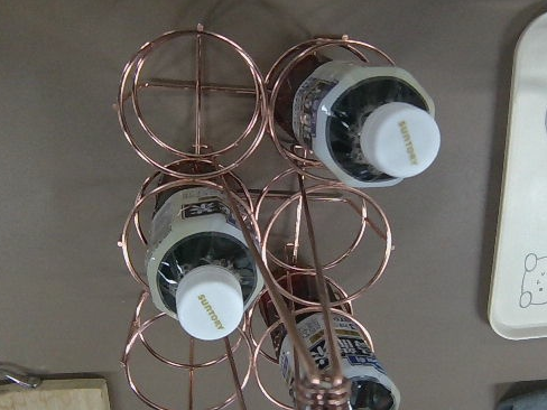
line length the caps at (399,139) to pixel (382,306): 292 mm
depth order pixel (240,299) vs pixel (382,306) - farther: Pixel (382,306)
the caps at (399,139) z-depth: 238 mm
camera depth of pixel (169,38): 395 mm
